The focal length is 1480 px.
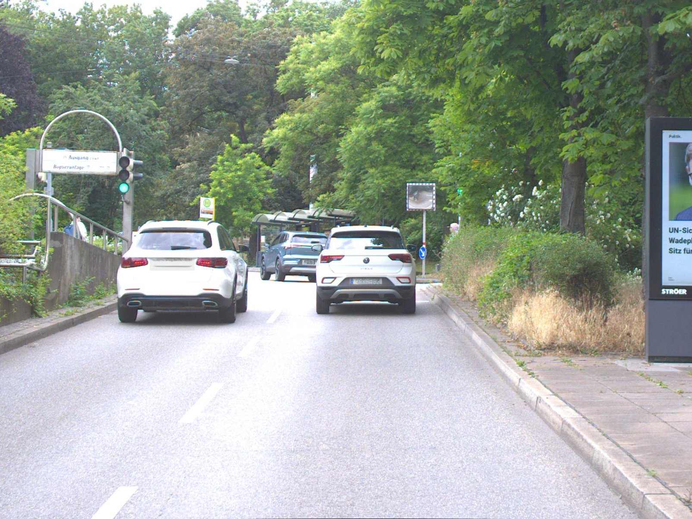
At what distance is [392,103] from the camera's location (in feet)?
179

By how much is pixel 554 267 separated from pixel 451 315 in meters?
6.63

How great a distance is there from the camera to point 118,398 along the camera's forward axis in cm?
1384

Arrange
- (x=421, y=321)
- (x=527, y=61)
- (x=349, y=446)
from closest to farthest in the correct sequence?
1. (x=349, y=446)
2. (x=527, y=61)
3. (x=421, y=321)

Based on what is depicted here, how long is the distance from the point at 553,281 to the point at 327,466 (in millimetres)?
9978

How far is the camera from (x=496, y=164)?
34.1 m

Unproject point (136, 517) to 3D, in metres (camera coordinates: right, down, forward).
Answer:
(-1.13, 1.39, 8.03)

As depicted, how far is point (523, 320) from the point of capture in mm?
19647

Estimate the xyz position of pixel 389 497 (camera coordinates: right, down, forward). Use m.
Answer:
(0.25, 1.38, 8.67)

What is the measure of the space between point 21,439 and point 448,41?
1727 centimetres

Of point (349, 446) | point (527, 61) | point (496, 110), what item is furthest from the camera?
point (496, 110)

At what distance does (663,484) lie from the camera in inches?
326

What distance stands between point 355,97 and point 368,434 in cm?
4845

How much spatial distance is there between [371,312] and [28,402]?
13.8m

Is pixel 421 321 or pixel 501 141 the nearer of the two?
pixel 421 321

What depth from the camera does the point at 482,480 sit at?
926cm

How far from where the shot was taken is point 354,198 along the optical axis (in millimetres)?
61786

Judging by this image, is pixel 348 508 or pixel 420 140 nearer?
pixel 348 508

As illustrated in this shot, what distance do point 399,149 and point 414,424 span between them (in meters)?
42.8

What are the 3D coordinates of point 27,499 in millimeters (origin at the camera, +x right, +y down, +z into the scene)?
(-1844, 1377, 8590)

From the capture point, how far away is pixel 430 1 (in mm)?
24666

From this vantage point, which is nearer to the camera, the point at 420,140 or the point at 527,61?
the point at 527,61

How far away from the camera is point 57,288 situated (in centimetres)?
2238
